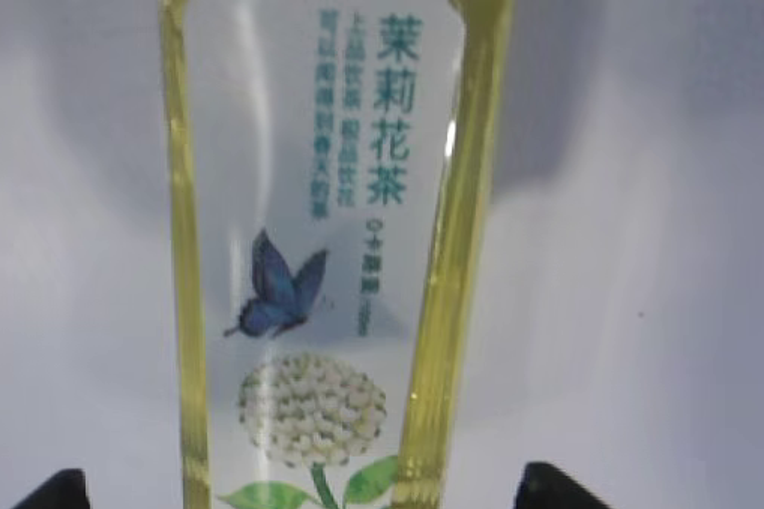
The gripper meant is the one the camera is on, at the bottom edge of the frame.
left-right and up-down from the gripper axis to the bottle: right: 0 centimeters, up: 3 centimeters
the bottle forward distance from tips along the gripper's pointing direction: 2 centimeters
